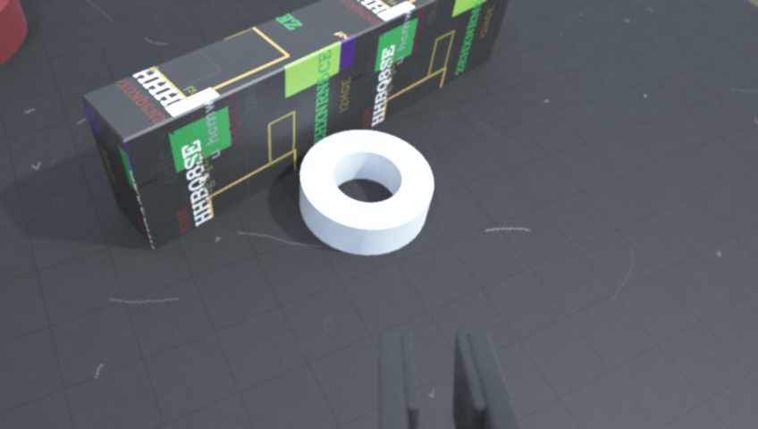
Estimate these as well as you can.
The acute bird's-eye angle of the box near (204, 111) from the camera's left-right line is 44 deg.
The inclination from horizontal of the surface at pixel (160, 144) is 90 deg.
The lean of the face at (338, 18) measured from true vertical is 90 deg.
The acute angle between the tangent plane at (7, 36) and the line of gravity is 0 deg.
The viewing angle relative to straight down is 40 deg.
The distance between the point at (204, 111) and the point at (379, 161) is 9 cm.
